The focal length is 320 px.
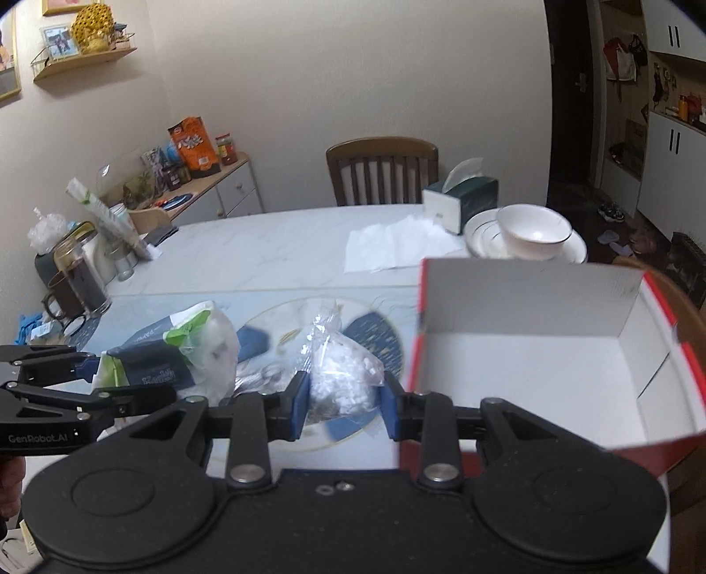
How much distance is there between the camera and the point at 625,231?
174.1cm

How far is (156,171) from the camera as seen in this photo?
1090mm

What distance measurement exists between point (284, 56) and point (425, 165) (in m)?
0.709

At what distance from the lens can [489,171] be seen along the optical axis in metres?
1.178

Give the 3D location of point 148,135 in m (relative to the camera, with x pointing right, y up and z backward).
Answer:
(-0.827, 0.696, -1.065)

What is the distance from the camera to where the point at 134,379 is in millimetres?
165

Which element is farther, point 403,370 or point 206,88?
point 206,88

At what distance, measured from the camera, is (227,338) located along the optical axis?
0.585 ft

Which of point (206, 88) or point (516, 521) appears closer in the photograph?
point (516, 521)

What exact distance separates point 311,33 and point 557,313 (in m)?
1.248

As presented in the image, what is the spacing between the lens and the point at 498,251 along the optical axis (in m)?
0.448

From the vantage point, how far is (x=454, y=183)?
0.544 meters

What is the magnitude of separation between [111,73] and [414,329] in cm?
140.1

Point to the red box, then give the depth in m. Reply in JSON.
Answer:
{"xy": [552, 353], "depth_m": 0.332}

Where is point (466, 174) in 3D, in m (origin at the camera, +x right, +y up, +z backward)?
(0.228, 0.241, -0.562)

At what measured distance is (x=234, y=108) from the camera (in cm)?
116.4

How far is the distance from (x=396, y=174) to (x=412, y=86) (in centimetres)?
37.0

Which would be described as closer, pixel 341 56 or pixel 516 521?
pixel 516 521
